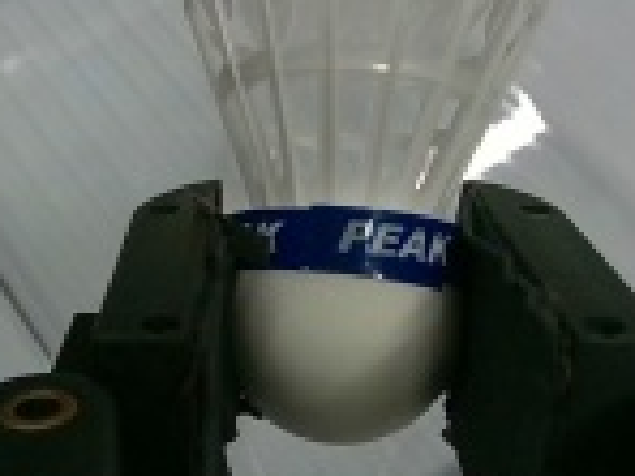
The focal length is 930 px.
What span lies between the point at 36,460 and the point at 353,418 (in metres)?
0.036

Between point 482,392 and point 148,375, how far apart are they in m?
0.033

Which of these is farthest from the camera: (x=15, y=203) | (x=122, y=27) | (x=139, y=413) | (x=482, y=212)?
(x=122, y=27)

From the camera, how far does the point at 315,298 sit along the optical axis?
0.089 metres

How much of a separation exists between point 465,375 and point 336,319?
0.053ft

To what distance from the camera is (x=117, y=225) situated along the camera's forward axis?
25.9 centimetres

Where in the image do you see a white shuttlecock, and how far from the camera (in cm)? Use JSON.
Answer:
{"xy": [371, 40], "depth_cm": 7.9}

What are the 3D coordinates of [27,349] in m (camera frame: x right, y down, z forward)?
(-0.077, 0.030, 0.243)

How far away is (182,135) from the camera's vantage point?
27.2cm

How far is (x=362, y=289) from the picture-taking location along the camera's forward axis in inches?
3.44

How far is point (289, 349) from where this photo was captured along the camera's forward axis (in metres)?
0.091

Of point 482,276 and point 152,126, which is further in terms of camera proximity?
point 152,126

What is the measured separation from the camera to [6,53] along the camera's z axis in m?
0.284

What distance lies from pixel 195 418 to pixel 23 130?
0.706 feet

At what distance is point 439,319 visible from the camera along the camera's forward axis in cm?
9.2

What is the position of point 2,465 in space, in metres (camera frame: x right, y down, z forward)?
(-0.022, 0.016, 0.064)

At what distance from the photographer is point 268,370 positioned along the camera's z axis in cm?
9.3

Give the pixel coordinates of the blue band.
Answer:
[345, 238]

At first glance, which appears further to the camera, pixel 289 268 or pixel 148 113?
pixel 148 113
